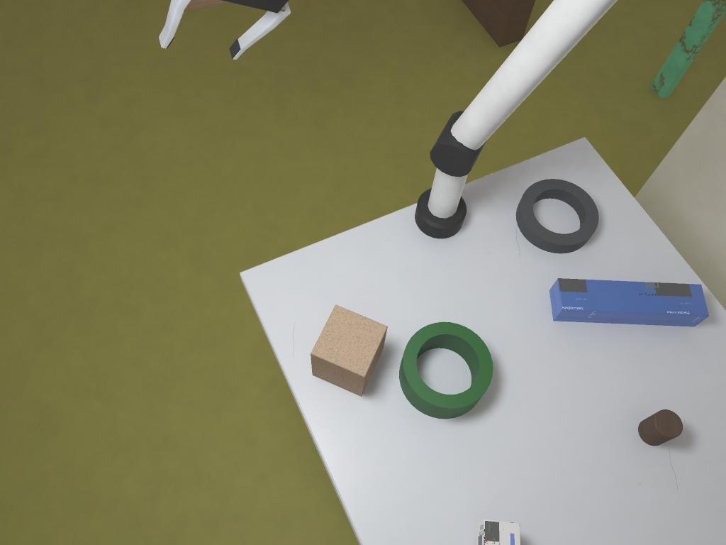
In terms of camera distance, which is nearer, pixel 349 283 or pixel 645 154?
pixel 349 283

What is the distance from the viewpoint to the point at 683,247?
131.0cm

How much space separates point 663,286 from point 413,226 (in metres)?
0.343

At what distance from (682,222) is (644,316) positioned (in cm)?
57.9

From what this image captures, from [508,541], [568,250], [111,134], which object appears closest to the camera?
[508,541]

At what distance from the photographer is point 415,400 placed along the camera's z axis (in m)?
0.748

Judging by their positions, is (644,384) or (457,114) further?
(644,384)

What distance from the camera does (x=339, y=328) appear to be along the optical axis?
0.729 meters

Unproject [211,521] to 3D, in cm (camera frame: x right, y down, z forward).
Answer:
(-36.2, 59.7, 149.0)

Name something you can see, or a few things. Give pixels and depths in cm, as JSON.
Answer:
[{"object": "box", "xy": [627, 302], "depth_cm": 80.8}]

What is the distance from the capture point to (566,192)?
906 millimetres

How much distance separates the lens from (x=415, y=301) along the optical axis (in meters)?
0.837

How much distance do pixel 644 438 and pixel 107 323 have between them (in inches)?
55.75

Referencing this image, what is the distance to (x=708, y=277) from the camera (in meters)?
1.276

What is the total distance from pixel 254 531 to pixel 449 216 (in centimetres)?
100.7

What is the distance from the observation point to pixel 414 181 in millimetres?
1982

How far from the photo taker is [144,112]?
6.764 ft

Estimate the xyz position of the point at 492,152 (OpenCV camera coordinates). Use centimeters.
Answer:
(42.6, -39.6, 205.1)
